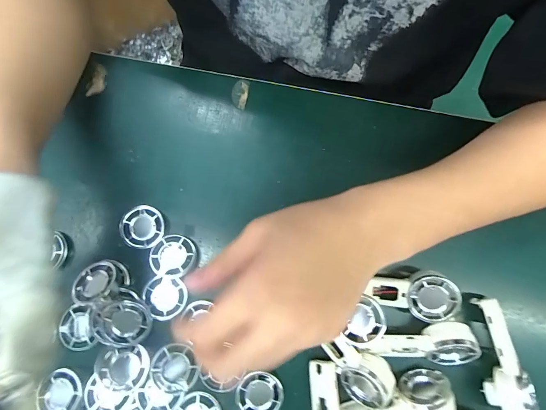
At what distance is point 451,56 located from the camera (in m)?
0.337

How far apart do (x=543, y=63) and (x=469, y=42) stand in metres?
0.125

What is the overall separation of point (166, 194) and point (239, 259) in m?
0.138

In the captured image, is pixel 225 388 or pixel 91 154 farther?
pixel 91 154

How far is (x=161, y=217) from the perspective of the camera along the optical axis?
0.292 metres

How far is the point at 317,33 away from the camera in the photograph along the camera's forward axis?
27.3cm

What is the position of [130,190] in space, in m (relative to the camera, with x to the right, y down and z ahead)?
(-0.137, -0.014, 0.305)

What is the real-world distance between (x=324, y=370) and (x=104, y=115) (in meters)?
0.315

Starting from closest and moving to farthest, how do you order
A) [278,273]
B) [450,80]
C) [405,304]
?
[278,273] → [405,304] → [450,80]

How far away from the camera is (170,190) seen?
11.90 inches

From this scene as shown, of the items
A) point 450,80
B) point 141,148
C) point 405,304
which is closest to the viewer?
point 405,304

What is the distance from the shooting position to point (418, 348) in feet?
0.848

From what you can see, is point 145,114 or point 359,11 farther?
point 145,114

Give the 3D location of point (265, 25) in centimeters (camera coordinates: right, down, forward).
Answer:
(-0.6, -15.3, 26.9)

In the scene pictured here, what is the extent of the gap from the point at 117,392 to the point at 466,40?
46.7cm

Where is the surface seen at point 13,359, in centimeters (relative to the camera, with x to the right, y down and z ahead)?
(-12.8, 7.6, 15.5)

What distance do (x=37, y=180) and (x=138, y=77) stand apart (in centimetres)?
17.3

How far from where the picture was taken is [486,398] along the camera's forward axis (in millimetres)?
259

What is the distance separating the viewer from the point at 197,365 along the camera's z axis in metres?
0.269

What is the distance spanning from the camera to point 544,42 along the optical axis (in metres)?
0.217

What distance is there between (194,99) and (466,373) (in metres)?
0.354

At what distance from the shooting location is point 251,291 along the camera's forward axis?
173mm

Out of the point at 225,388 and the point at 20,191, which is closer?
the point at 20,191
